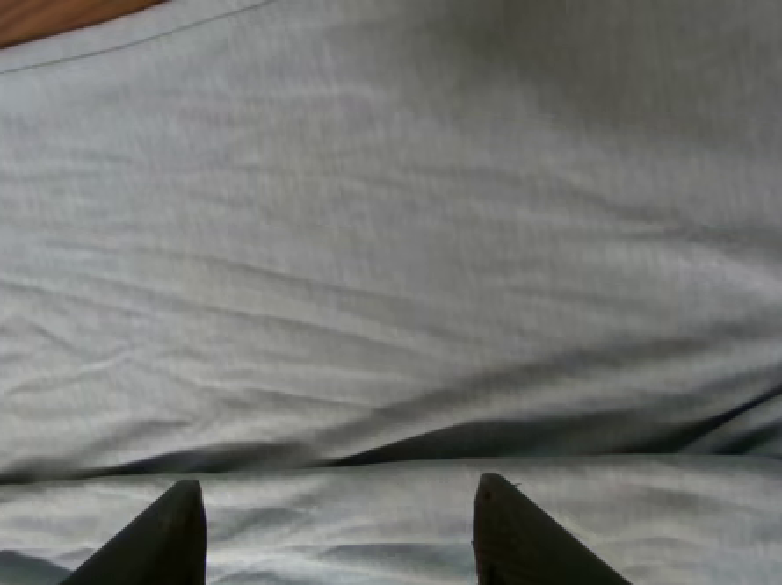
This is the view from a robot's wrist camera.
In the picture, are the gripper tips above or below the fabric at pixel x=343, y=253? below
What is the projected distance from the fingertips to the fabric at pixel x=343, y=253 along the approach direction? 12.2 centimeters
